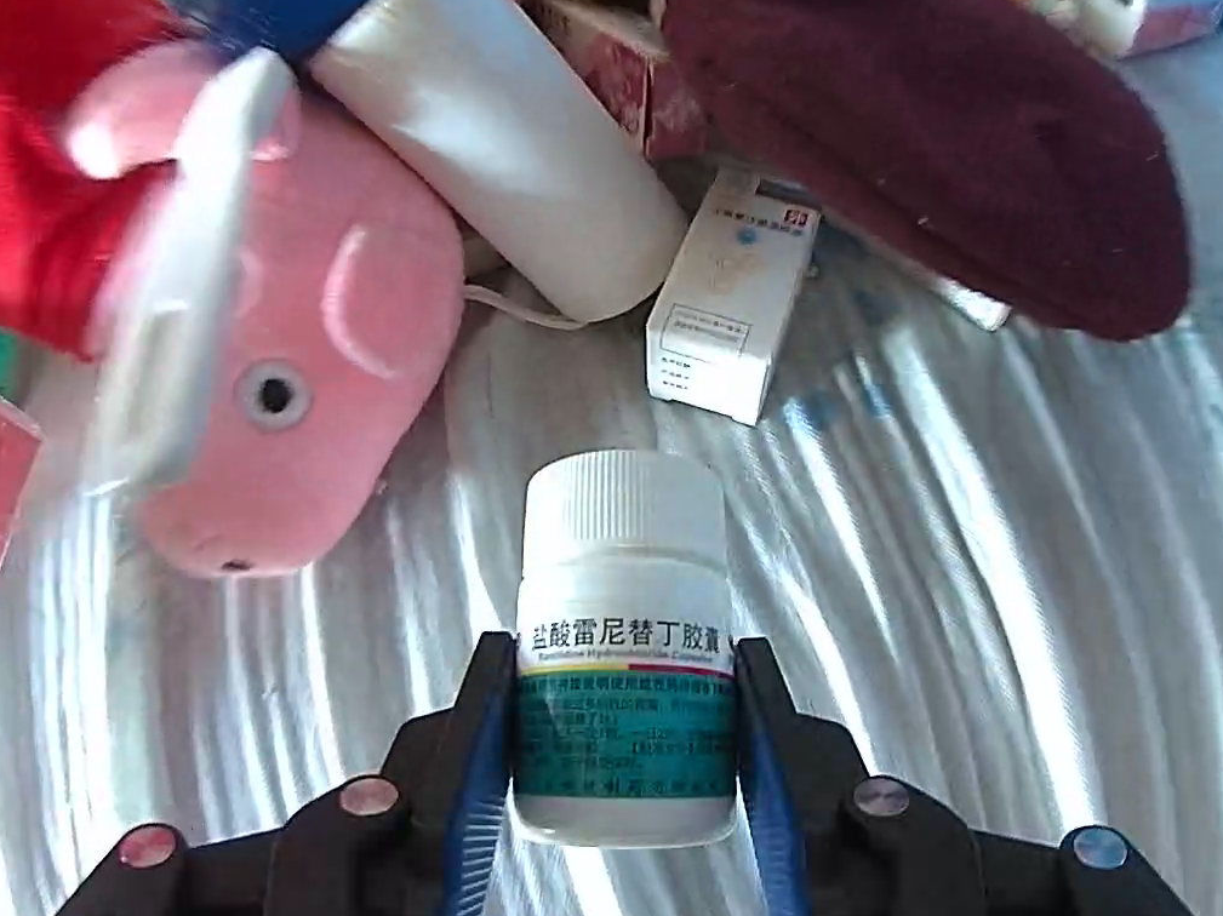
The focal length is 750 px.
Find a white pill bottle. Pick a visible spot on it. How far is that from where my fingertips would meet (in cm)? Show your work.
Where the fingertips would meet: pixel (624, 672), depth ≈ 12.9 cm
White pill bottle: pixel (628, 716), depth ≈ 9.7 cm
Forward = object depth - fingertip depth = 9.7 - 12.9 = -3.2 cm
Right of the fingertips ≈ 0.0 cm
Down from the fingertips ≈ -0.3 cm
Straight-line distance = √(forward² + right² + down²) = √((-3.2)² + 0.0² + (-0.3)²) = 3.2 cm
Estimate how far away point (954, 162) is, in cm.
13.9
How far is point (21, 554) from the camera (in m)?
0.195
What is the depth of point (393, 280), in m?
0.159
